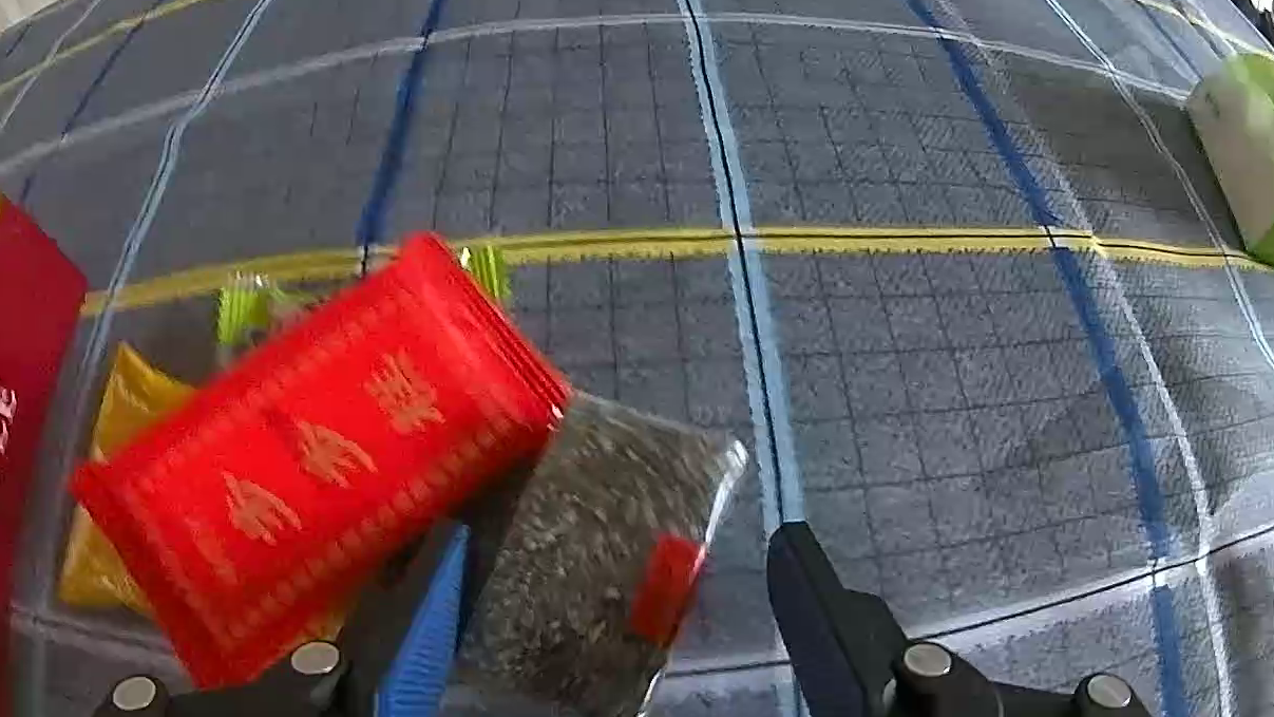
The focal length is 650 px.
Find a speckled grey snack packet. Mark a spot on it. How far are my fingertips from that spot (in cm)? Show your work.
Where the fingertips would meet: at (624, 538), depth ~ 12.9 cm
Speckled grey snack packet: at (622, 479), depth ~ 11.4 cm
Forward = object depth - fingertip depth = 11.4 - 12.9 = -1.5 cm
Right of the fingertips ~ -0.1 cm
Down from the fingertips ~ -1.5 cm
Total distance = sqrt(forward**2 + right**2 + down**2) = sqrt((-1.5)**2 + (-0.1)**2 + (-1.5)**2) = 2.1 cm
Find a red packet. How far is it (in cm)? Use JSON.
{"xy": [381, 409], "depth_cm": 12.7}
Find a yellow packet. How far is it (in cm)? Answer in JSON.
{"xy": [141, 394], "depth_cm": 13.4}
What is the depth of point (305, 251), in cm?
17.5
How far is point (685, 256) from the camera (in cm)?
16.9
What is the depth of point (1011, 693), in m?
0.068
